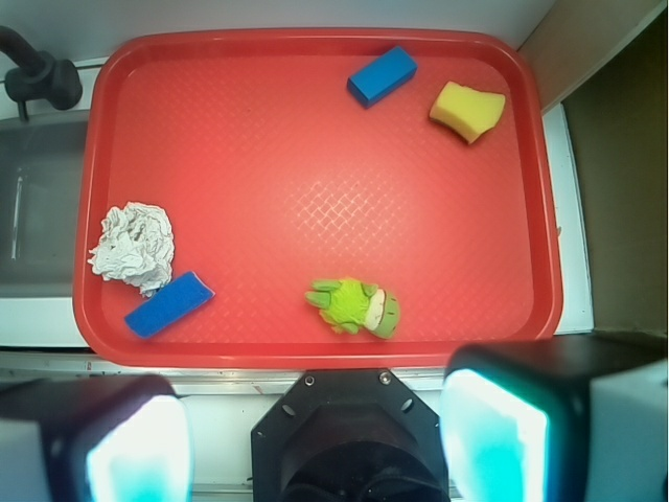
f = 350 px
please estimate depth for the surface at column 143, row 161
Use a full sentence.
The surface at column 143, row 161 is at a depth of 31.1 centimeters.
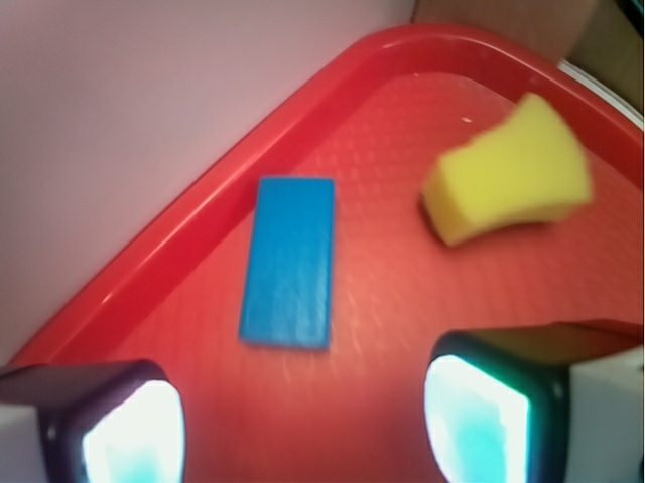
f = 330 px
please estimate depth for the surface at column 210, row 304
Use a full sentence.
The surface at column 210, row 304 is at a depth of 13.4 centimeters.
